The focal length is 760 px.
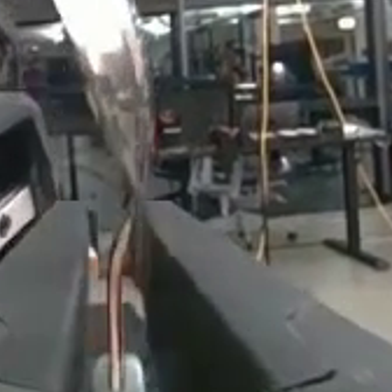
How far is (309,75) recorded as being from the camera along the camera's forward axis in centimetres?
492.6

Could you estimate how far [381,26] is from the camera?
510.9 cm

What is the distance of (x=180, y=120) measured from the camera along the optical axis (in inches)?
156.81

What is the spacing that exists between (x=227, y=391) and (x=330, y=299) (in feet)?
12.332

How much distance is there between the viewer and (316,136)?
431.7cm

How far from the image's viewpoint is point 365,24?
506.5 centimetres

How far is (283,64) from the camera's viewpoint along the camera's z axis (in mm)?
4885

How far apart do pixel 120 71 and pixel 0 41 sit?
1.333 ft

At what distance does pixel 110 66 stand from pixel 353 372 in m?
0.048

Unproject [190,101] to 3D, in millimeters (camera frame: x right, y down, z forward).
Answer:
(-39, -497, 3981)

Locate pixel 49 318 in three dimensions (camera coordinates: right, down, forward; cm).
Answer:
(-1.4, 1.1, 7.1)

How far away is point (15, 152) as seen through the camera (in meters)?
0.203

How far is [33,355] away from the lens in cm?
6.4

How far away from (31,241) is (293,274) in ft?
13.553

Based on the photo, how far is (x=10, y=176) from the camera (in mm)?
204

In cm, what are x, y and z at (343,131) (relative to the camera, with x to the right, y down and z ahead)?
(79.5, -36.8, 437.7)
